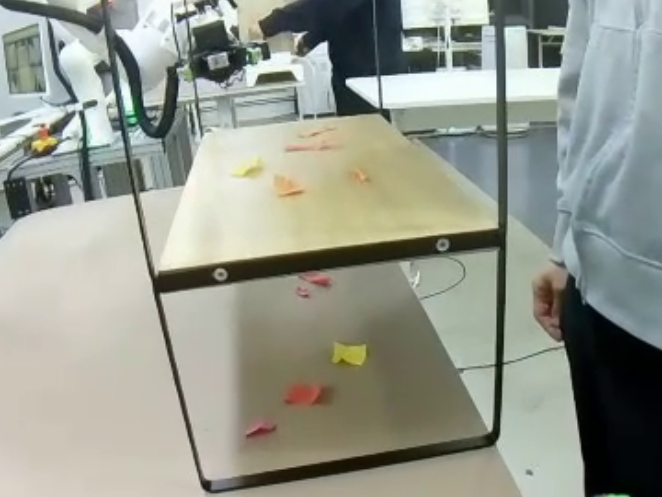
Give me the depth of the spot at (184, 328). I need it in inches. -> 25.7 in
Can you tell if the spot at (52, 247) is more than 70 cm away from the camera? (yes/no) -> yes
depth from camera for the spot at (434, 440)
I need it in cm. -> 45.0 cm
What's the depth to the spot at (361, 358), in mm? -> 565 mm
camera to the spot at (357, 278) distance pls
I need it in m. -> 0.725 m
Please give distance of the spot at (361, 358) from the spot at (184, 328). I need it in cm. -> 19.5 cm
